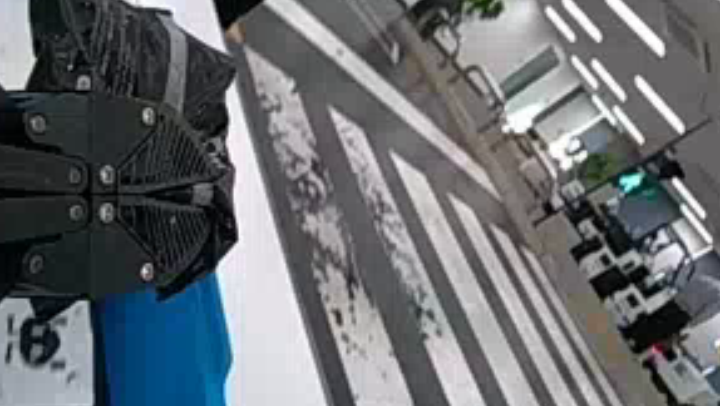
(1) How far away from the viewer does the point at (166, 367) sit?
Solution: 0.29 metres
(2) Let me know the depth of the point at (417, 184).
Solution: 4.01 metres
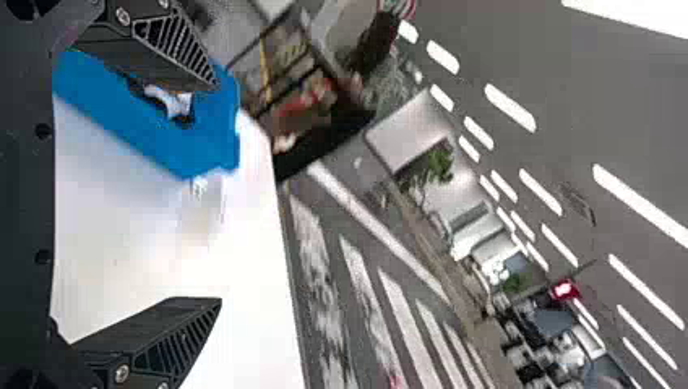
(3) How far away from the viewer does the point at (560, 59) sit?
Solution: 3.18 metres
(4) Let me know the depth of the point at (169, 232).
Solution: 0.40 metres
